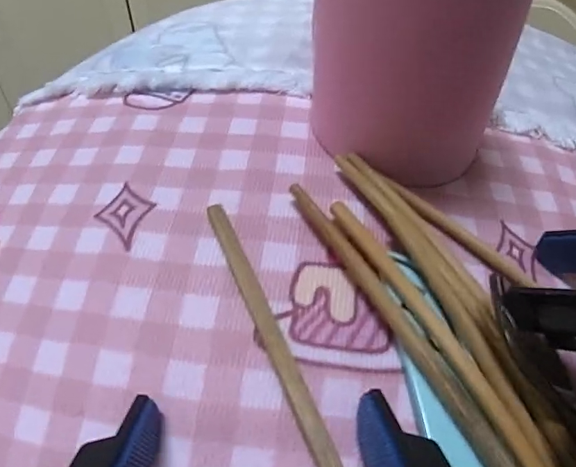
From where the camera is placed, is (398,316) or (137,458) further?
(398,316)

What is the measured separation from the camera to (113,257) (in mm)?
150

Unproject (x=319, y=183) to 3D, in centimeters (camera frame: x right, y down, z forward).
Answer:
(1.3, -2.1, 17.6)

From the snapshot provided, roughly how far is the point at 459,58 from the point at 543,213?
0.090 metres

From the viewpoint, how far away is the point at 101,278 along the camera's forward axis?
0.144 meters

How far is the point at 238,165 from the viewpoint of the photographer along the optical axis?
0.182m

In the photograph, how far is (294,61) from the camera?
0.767ft

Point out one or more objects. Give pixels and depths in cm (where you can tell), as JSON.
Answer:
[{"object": "light blue utensil", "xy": [447, 434]}, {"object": "pink checked tablecloth", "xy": [44, 316], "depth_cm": 13.4}, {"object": "pink cup", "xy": [419, 39], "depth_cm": 12.4}]

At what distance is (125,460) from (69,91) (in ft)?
0.716

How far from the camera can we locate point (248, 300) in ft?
0.456

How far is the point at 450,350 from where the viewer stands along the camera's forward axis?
0.121m

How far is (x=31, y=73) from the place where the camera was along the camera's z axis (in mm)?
873

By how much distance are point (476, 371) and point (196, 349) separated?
8.8 centimetres

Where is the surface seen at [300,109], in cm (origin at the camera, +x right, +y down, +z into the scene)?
(0.7, -6.3, 20.9)

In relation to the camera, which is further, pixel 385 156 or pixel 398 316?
pixel 385 156

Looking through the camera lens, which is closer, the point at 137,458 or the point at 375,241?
the point at 137,458

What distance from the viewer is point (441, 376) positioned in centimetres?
11.7

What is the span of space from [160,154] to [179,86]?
56 mm
